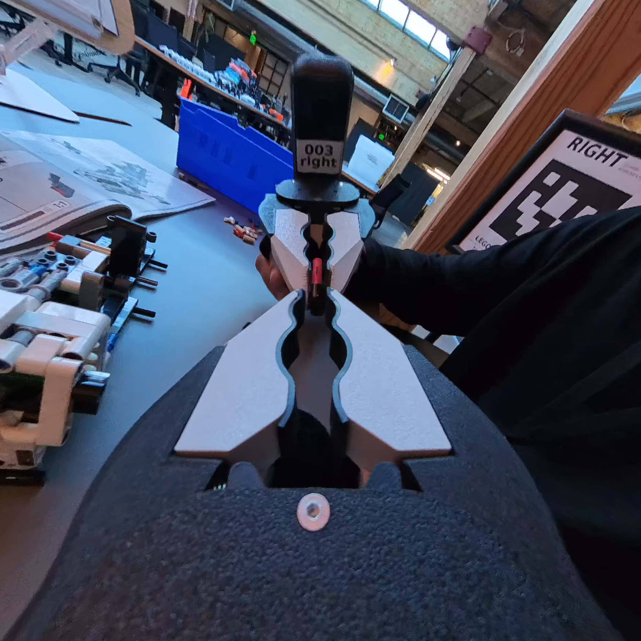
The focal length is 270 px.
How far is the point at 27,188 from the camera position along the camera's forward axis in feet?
0.724

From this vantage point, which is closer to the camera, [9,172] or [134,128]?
[9,172]

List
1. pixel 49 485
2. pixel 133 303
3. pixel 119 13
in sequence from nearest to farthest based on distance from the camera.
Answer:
pixel 49 485
pixel 133 303
pixel 119 13

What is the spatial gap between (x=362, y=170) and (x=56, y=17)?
3.896 m

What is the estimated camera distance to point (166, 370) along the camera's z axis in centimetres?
18.3

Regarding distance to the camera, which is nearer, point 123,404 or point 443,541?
point 443,541

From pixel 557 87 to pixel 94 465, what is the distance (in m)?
1.001

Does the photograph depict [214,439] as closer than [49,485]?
Yes

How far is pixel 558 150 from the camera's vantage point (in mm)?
522

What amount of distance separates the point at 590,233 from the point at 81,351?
0.461 meters

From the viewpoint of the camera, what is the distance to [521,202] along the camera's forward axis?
566 millimetres

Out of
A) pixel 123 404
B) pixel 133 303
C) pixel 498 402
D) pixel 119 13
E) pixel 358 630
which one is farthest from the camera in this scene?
pixel 119 13

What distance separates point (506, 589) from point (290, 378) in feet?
0.197

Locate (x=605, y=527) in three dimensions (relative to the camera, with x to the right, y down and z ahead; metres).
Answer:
(0.194, 0.141, 0.188)

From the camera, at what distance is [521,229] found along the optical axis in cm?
56.1

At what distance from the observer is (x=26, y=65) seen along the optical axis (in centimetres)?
256.4

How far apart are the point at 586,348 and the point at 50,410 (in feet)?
1.247

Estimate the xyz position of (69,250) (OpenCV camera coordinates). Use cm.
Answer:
(-14.6, -4.1, 15.9)

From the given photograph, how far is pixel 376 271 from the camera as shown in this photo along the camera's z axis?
0.380 metres

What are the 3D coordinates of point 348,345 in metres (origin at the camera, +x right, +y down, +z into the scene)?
(0.010, 0.009, 0.097)

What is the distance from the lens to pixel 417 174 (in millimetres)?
4887

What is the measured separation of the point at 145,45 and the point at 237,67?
2158 mm

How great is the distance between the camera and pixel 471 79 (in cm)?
501.1
